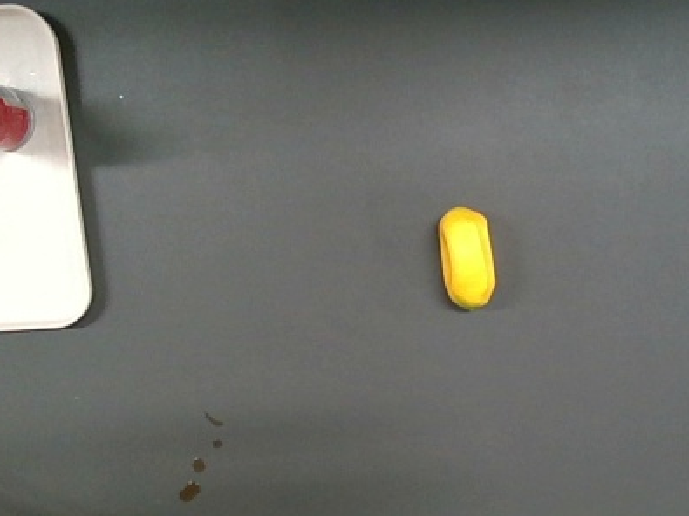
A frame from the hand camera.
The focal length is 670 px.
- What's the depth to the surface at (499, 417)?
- 57.6cm
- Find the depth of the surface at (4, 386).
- 63.4cm
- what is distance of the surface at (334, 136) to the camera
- 58.1cm
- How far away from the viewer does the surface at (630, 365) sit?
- 55.8cm
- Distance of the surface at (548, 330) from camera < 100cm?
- yes
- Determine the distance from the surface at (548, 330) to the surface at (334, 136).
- 24.7cm
